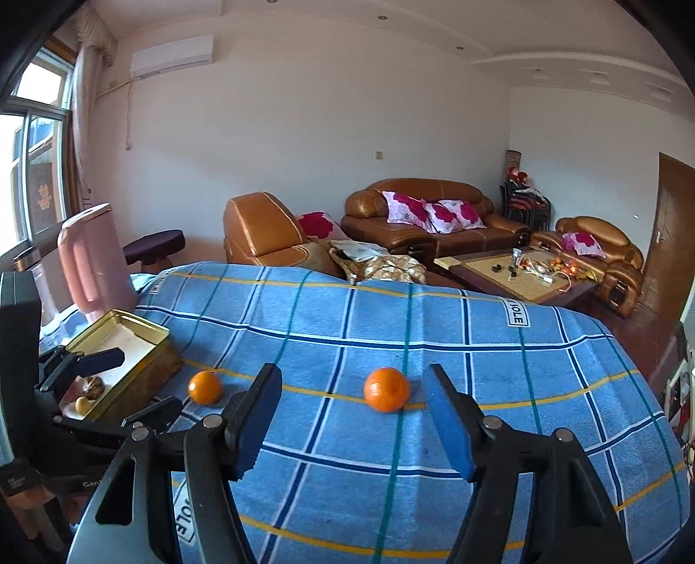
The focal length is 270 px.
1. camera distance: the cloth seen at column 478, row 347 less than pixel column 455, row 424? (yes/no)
no
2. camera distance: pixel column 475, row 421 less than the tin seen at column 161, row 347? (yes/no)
yes
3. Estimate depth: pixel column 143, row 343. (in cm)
~32.5 cm
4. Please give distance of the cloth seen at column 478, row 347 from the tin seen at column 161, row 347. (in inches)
~15.4 in
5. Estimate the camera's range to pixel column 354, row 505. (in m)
~0.166 m
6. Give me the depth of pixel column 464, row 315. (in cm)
~32.6 cm
